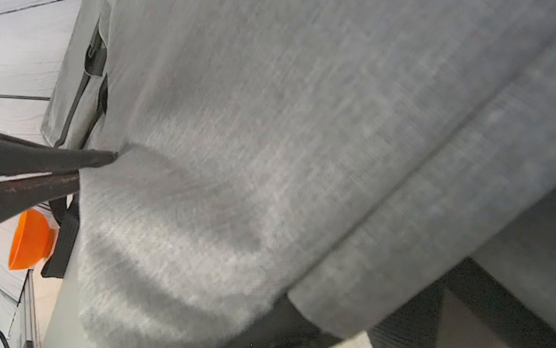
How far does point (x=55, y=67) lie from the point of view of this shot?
601 millimetres
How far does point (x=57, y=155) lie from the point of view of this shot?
132 millimetres
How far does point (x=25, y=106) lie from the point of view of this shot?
594 millimetres
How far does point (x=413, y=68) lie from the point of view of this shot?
76 millimetres
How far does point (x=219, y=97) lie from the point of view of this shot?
116 millimetres
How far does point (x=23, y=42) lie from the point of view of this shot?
584 millimetres
